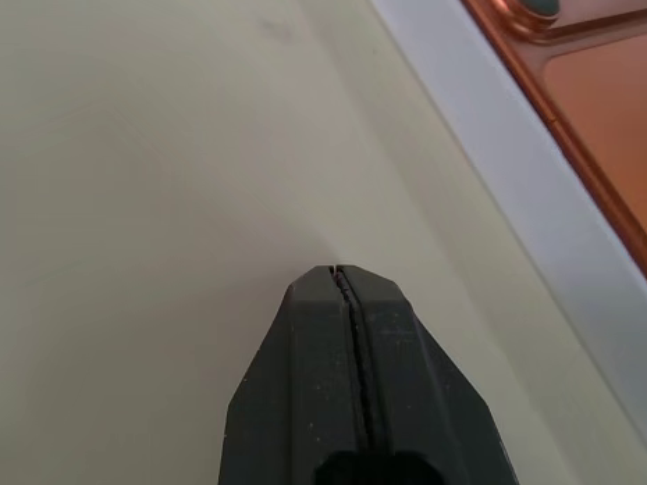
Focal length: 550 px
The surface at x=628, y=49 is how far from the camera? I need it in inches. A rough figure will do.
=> I'd say 5 in.
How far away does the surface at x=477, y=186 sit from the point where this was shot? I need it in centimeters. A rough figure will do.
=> That's 13 cm.
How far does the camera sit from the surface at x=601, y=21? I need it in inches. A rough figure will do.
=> I'd estimate 5 in.
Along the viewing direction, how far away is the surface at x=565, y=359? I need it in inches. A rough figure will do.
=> 5 in.
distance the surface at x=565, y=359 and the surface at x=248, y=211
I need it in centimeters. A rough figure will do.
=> Estimated: 8 cm.
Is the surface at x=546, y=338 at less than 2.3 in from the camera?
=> No.
